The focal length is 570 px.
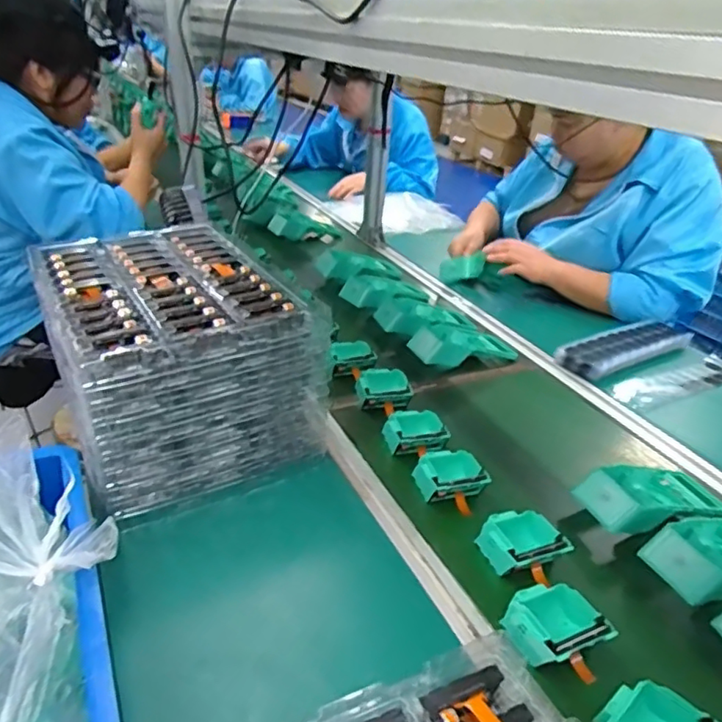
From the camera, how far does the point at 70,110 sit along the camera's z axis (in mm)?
1470

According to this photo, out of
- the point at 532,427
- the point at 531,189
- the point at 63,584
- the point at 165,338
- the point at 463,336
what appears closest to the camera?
the point at 63,584

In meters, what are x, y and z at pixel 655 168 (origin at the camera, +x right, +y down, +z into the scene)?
(0.600, -0.380, 1.250)

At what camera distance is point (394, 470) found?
74.4 cm

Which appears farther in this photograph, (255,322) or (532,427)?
(532,427)

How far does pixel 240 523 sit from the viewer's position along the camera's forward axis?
656 millimetres

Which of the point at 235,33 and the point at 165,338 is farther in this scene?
the point at 235,33

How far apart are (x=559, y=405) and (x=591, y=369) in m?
0.12

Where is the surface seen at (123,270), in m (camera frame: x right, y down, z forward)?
(-0.309, -0.112, 0.761)

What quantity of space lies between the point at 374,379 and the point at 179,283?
317 mm

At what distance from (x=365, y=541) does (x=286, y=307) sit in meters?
0.29

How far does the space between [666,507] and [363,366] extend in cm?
48.8

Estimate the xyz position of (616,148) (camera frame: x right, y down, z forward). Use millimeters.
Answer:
(528, -426, 1273)

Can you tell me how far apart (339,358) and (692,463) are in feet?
1.81

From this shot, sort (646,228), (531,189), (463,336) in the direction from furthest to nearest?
(531,189), (646,228), (463,336)

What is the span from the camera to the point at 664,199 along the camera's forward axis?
48.14 inches

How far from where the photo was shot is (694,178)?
3.996ft

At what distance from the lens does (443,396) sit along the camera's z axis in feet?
3.05

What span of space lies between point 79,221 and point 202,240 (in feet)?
1.93

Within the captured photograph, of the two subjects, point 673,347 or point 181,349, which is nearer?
point 181,349

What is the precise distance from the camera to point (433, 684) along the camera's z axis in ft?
1.28

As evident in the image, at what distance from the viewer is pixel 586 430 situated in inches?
35.30

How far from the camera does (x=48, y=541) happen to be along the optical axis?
465 mm
